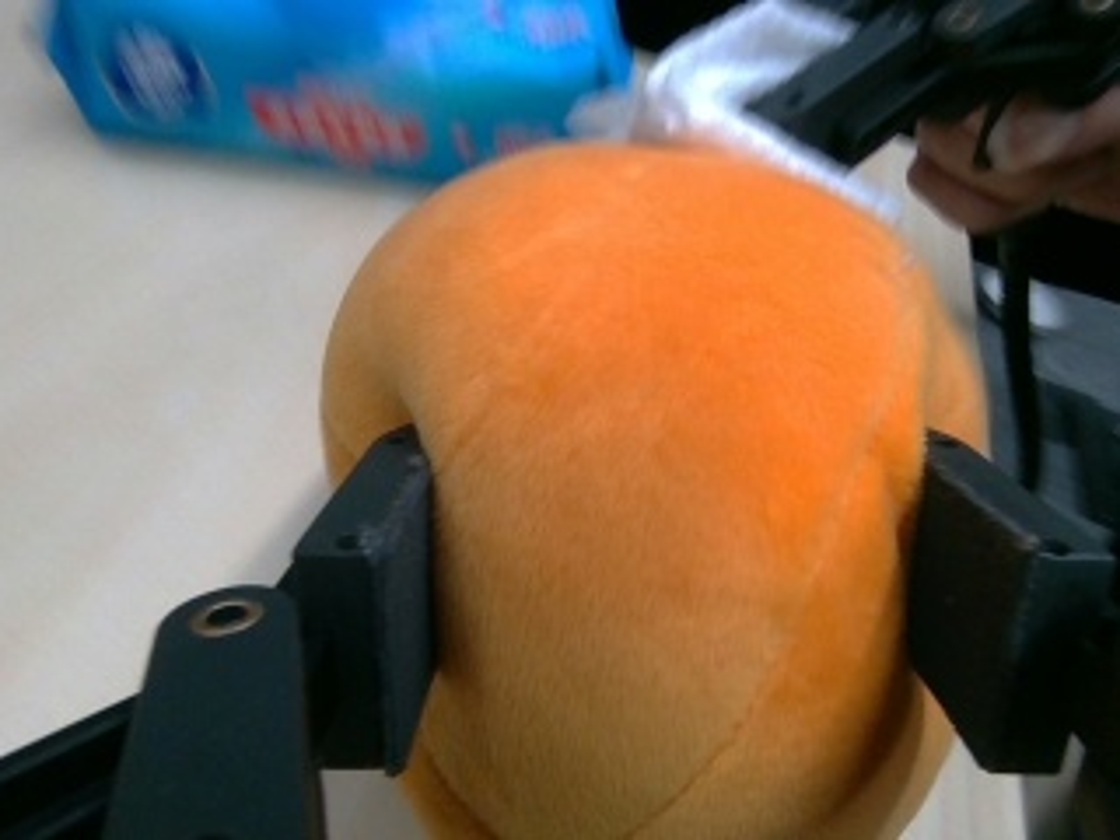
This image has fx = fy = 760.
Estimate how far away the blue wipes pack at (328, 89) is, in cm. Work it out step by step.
Real size ~ 19.4 cm
Endpoints: (71, 89), (621, 89)
Size in the image = 621 - 71 = 550 px
Depth = focal length * real size / size in the image = 760 * 19.4 / 550 = 26.8 cm
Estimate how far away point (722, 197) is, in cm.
9.0
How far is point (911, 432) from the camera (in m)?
0.09
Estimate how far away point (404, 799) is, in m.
0.15
